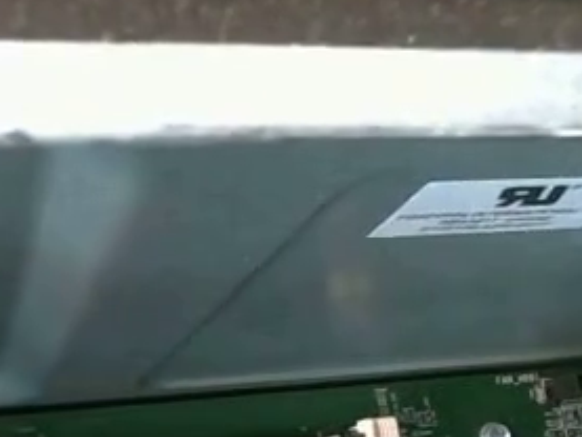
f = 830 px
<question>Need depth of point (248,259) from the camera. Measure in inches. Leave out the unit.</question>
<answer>4.1</answer>
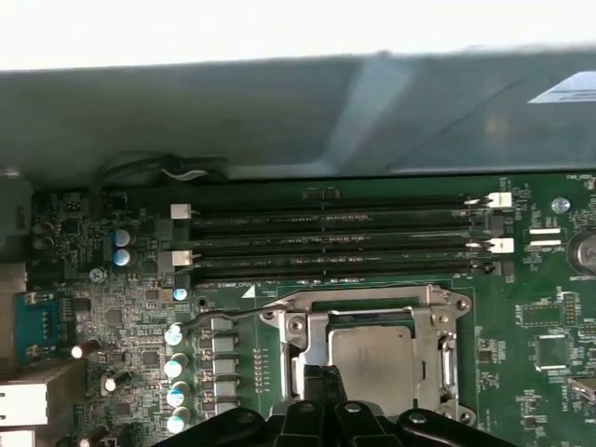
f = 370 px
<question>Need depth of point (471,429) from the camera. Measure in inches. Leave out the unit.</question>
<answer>3.9</answer>
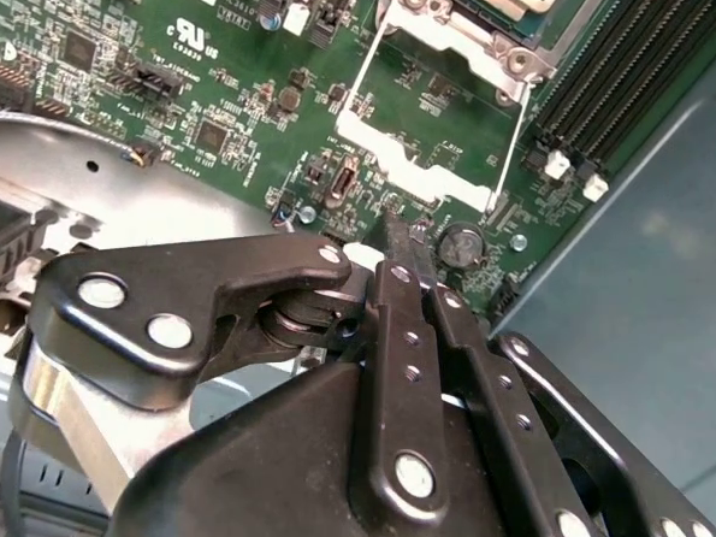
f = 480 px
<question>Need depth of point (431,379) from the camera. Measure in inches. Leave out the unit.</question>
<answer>3.3</answer>
